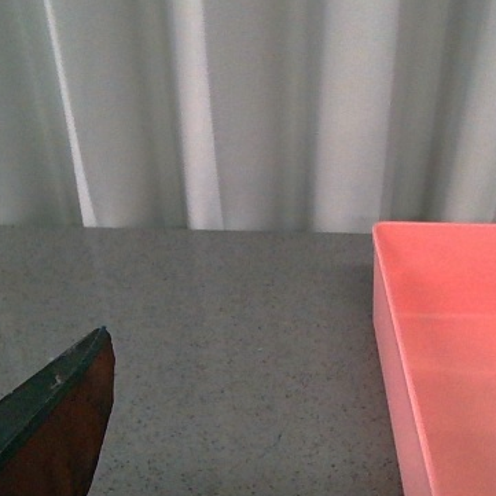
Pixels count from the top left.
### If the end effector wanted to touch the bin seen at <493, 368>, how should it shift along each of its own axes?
right by 0.180 m, down by 0.293 m and forward by 0.288 m

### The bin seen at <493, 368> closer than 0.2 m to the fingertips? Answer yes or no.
no

